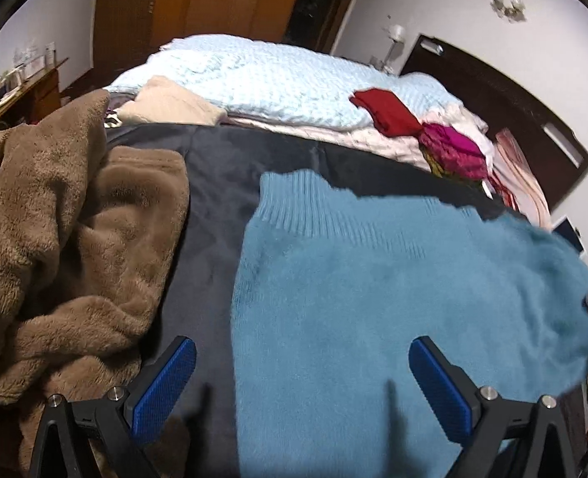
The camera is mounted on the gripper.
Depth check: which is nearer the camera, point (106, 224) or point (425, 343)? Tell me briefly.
Pretty sure it's point (425, 343).
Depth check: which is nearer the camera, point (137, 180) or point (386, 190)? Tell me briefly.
Pretty sure it's point (137, 180).
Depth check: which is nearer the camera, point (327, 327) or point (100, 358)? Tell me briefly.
Pretty sure it's point (100, 358).
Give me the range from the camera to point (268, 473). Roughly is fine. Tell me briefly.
It's roughly 3 inches from the lens.
